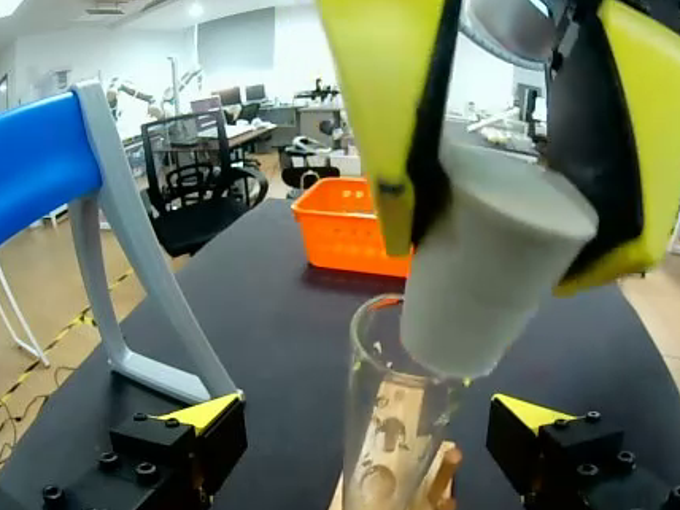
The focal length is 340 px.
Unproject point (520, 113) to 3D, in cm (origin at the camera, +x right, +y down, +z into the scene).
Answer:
(266.7, -219.1, 424.8)

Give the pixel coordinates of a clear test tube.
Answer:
[380,436]

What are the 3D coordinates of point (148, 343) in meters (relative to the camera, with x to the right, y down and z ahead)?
(-0.222, 0.098, 0.333)

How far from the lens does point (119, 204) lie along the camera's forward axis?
0.578 feet

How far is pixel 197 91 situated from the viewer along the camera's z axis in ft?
9.66

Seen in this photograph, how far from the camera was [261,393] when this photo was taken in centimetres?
28.2

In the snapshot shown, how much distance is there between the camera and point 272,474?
0.692ft

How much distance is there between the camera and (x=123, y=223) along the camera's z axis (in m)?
0.18

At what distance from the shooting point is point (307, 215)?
0.42 metres

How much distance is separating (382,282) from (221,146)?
4.515 feet

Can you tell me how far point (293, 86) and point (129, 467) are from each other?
18.602ft

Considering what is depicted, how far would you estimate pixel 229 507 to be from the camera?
183 millimetres

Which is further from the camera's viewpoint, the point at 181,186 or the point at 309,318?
the point at 181,186

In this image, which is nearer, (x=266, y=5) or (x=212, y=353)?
(x=212, y=353)

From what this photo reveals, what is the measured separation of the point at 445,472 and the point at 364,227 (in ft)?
0.99

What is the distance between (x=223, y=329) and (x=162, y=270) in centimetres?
17.0

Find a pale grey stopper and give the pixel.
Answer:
(494, 261)

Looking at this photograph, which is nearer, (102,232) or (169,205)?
(169,205)

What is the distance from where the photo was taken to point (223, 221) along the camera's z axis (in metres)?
1.42
